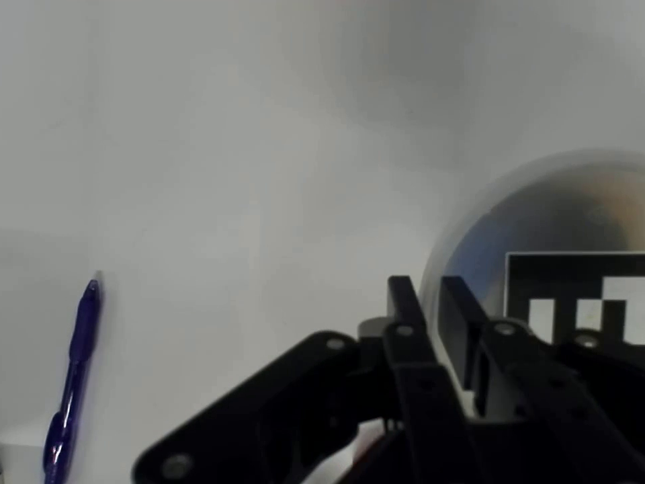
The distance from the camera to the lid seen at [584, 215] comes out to 22.9 cm.
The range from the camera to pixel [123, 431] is 29.0 cm.
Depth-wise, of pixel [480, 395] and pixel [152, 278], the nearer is pixel [480, 395].
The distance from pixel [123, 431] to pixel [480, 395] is 23.6 cm.
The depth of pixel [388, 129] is 24.7 cm.
